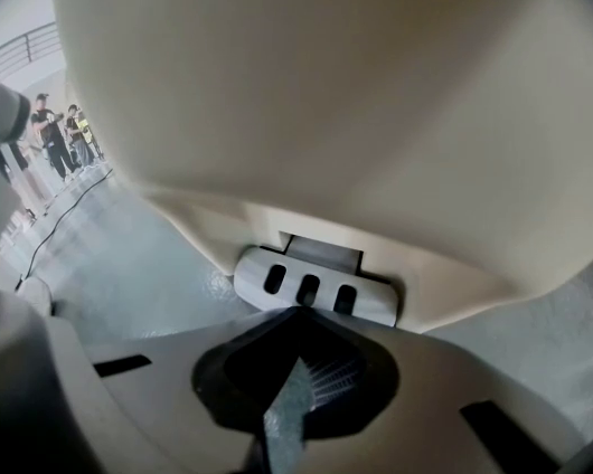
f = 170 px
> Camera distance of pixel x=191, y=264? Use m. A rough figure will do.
~0.17 m
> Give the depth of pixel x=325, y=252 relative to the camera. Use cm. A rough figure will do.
~13 cm
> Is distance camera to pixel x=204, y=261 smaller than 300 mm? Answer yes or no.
yes
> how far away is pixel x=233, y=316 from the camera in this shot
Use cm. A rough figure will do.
~15 cm
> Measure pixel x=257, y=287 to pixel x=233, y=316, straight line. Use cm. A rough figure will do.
~5 cm
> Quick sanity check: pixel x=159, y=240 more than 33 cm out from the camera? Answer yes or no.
no
